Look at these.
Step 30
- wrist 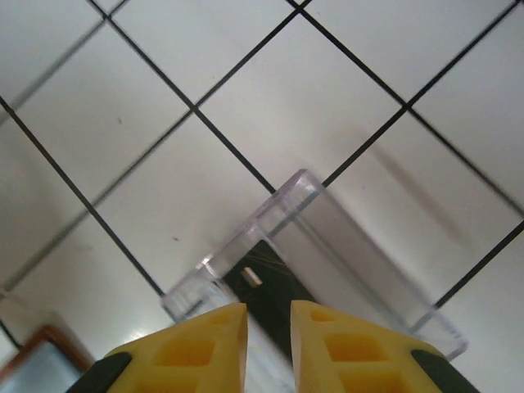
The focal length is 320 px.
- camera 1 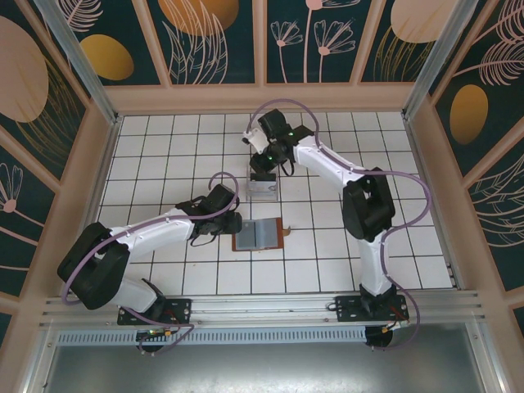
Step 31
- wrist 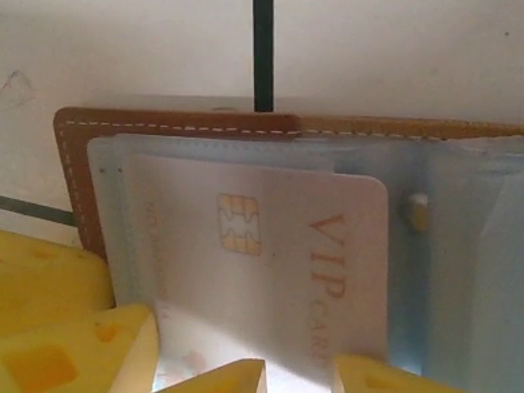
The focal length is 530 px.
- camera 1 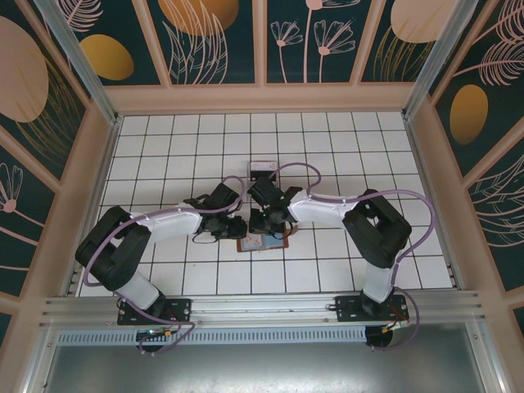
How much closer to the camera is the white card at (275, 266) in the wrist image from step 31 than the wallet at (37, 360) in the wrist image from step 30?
4.5in
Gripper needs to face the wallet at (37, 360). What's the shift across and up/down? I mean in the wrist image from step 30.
Left 5.8in, then down 4.5in
